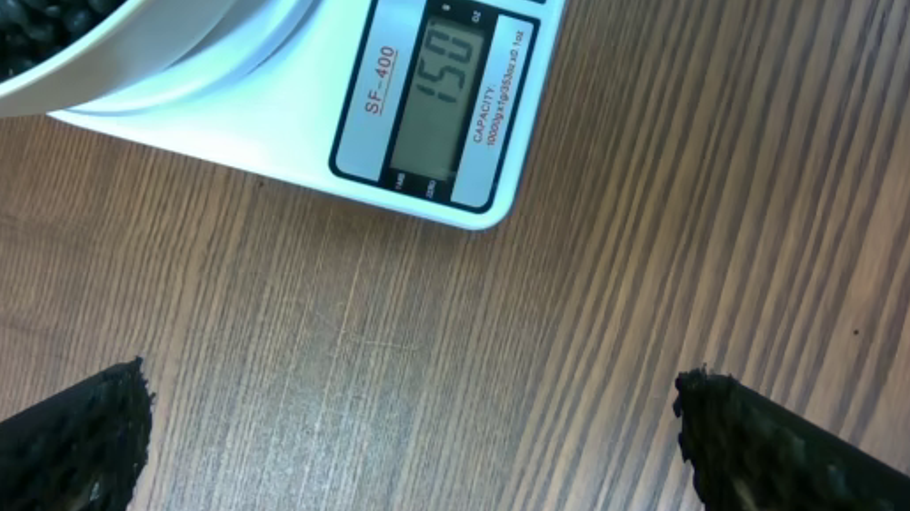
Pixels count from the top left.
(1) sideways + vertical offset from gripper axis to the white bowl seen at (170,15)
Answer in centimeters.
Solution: Left 5.2 centimeters, up 5.4 centimeters.
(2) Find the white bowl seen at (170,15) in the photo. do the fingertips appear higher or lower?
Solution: Lower.
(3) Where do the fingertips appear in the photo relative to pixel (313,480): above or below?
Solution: Above.
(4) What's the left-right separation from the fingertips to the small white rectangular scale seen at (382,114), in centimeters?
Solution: Left 1.5 centimeters.
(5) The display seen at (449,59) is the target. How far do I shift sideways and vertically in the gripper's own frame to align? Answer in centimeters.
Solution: Right 0.7 centimeters, up 3.0 centimeters.
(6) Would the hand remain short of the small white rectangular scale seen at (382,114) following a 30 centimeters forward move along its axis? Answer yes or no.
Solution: No.
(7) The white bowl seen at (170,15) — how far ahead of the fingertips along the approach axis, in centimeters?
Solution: Around 4.9 centimeters.
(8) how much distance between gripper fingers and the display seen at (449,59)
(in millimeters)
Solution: Around 122 millimeters.
